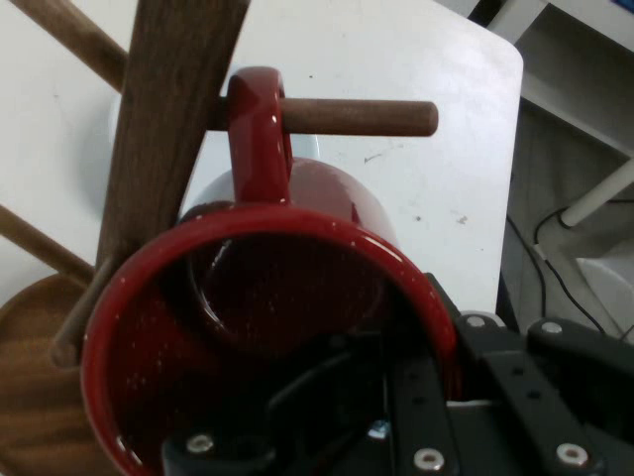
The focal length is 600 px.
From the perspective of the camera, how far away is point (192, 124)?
0.493ft

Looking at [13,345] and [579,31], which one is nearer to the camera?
[13,345]

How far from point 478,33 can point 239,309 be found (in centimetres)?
59.2

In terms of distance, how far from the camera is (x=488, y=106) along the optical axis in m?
0.642

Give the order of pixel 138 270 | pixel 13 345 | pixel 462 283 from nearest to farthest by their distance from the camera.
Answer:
1. pixel 138 270
2. pixel 13 345
3. pixel 462 283

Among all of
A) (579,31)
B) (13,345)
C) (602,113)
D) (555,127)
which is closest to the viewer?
(13,345)

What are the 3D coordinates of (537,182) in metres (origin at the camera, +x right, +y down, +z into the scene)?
(0.529, -0.130, 1.451)

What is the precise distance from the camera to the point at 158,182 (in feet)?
0.539

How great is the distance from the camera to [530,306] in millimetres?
1260

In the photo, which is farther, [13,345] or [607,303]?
[607,303]

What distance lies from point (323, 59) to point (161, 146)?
455 millimetres

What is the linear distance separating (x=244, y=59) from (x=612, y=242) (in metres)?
1.194

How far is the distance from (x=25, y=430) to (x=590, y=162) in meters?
1.536

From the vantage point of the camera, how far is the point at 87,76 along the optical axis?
47.5 centimetres

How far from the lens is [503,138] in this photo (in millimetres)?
628

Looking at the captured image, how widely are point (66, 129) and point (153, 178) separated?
0.324 meters

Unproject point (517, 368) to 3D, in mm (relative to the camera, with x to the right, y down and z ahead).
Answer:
(40, 27, 122)

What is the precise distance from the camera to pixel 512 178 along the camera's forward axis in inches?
56.19

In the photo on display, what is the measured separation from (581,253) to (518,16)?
0.569 m

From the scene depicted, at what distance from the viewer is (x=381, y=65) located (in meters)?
0.611

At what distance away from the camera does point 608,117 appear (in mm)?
1306

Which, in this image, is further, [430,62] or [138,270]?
[430,62]

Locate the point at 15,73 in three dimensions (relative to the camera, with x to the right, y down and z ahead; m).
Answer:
(-0.226, -0.122, 0.453)
